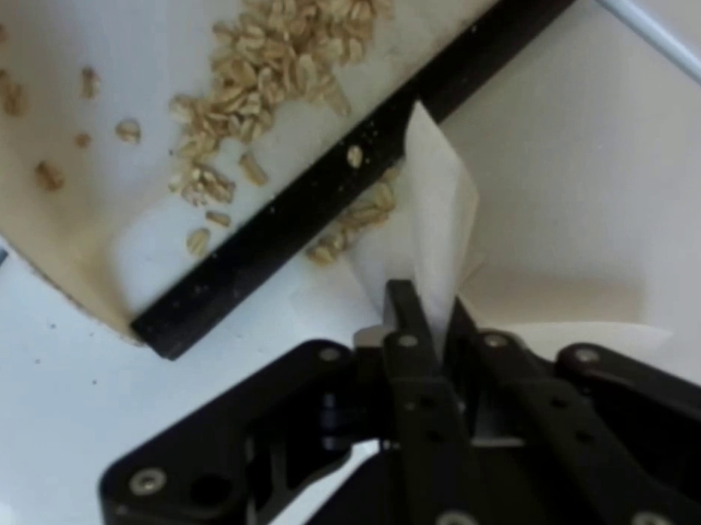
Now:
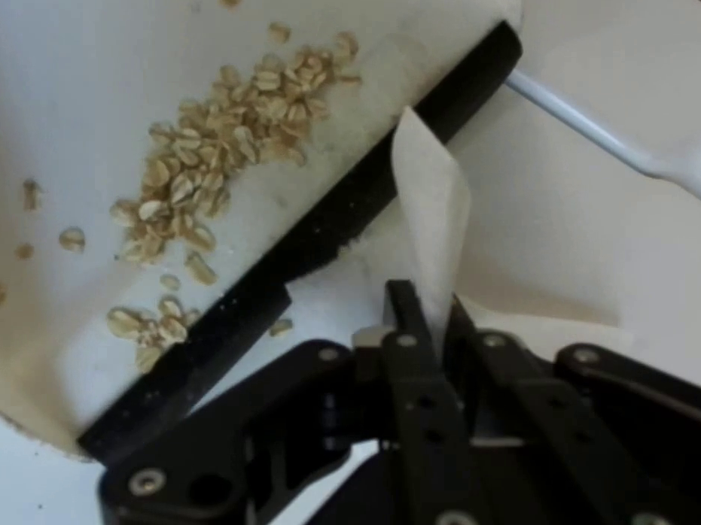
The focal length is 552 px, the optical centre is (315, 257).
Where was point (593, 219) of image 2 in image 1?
[663, 147]
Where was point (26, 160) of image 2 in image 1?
[85, 49]
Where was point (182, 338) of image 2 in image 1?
[232, 236]
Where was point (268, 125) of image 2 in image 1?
[330, 23]
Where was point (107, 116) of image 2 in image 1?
[166, 6]
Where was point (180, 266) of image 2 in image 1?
[233, 165]
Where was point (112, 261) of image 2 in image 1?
[167, 155]
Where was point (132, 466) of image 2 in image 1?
on the gripper
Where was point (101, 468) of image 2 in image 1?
[152, 351]
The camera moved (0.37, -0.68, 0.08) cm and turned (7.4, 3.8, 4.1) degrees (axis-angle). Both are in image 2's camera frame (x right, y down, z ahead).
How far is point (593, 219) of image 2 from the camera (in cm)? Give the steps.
In image 1: (663, 147)
Lens distortion: small
With the camera's turn undone = (663, 147) rotated by (-7.4, -3.8, -4.1) degrees = (602, 201)
Shift in y = 201 - 219 = -18 px
Pixels from centre = 201 - 257 = -56 px
Depth = (focal length × move down - pixels from centre × move ahead) / shift = (552 × (-0.68) - (-56) × 0.08) / (-18) = (-375.36 - (-4.48)) / (-18) = -370.88 / (-18) = 20.6 cm
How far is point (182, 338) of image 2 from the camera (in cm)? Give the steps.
In image 1: (232, 236)
Lens distortion: small
With the camera's turn undone = (232, 236) rotated by (-7.4, -3.8, -4.1) degrees = (195, 315)
Shift in y = 315 - 338 = -23 px
Pixels from centre = 315 - 257 = 58 px
Depth = (focal length × move down - pixels from centre × move ahead) / shift = (552 × (-0.68) - 58 × 0.08) / (-23) = (-375.36 - 4.64) / (-23) = -380 / (-23) = 16.5 cm
